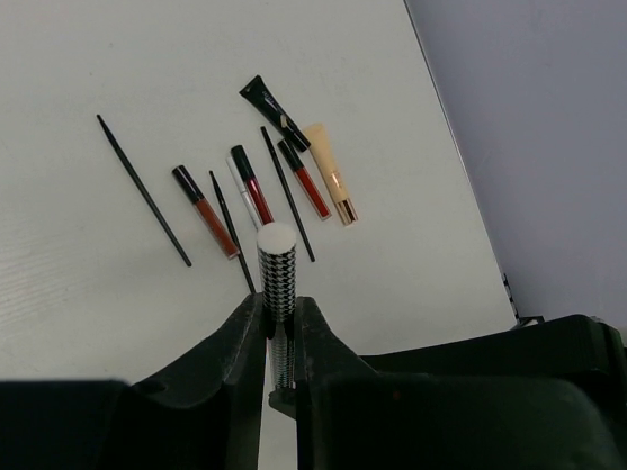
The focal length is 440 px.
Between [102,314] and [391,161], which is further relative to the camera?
[391,161]

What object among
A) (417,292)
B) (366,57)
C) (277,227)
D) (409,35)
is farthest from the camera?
(409,35)

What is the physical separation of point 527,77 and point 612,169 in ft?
0.584

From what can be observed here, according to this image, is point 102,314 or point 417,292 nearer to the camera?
point 102,314

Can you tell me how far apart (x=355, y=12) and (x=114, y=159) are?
417 millimetres

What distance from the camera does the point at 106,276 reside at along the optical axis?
1.212 feet

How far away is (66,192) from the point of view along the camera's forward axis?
14.42 inches

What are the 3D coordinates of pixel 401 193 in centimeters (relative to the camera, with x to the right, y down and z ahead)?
(11.9, -5.6, 60.7)

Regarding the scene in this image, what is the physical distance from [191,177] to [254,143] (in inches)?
3.45

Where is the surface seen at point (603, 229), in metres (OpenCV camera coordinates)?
(0.413, -0.007, 0.635)

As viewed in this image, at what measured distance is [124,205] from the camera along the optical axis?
39.2cm

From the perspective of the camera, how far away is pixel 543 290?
720mm

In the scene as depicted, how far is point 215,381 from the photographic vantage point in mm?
75

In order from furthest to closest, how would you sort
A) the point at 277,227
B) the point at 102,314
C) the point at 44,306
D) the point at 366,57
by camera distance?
1. the point at 366,57
2. the point at 102,314
3. the point at 44,306
4. the point at 277,227

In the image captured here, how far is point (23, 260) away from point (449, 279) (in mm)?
516

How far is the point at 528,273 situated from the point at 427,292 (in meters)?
0.242

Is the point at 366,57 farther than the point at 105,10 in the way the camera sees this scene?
Yes

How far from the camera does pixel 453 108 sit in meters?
0.758

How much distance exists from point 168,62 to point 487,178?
533 mm

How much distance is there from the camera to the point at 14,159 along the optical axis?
0.348 meters

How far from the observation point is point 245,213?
463 mm

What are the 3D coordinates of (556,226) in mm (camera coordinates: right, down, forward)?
(371, -13, 680)

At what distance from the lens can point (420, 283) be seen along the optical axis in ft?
1.944
